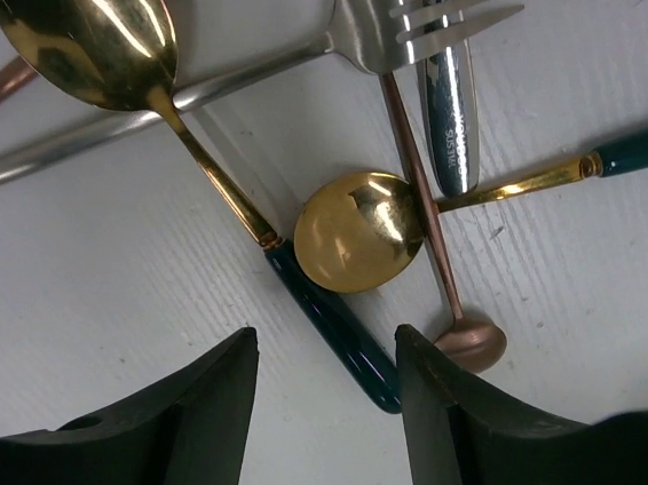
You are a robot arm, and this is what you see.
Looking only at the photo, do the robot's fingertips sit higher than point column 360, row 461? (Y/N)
Y.
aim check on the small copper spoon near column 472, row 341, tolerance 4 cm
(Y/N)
N
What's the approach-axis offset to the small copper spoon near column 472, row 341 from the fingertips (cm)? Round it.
Close to 1 cm.
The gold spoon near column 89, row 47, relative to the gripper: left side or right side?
Left, no doubt.
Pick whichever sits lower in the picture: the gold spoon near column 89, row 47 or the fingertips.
In the picture, the fingertips appear lower than the gold spoon near column 89, row 47.
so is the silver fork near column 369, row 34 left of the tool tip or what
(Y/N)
N
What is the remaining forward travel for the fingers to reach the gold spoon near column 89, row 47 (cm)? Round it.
Around 4 cm to go.
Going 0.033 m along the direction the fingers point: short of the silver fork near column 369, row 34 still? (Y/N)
Y
